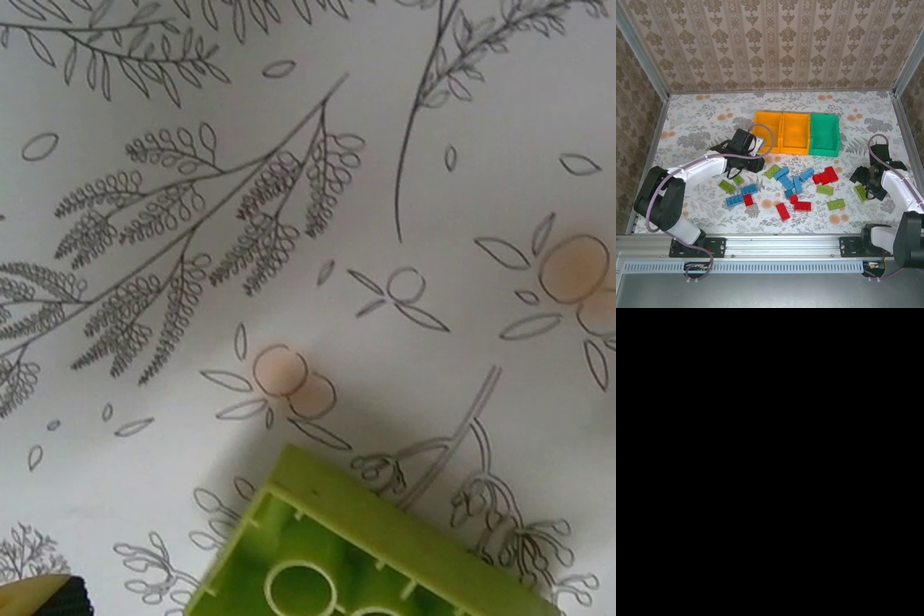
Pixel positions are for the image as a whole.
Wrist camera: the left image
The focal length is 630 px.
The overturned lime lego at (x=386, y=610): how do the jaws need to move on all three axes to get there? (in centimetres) 0.5cm right / 1.4cm down / 1.1cm forward.
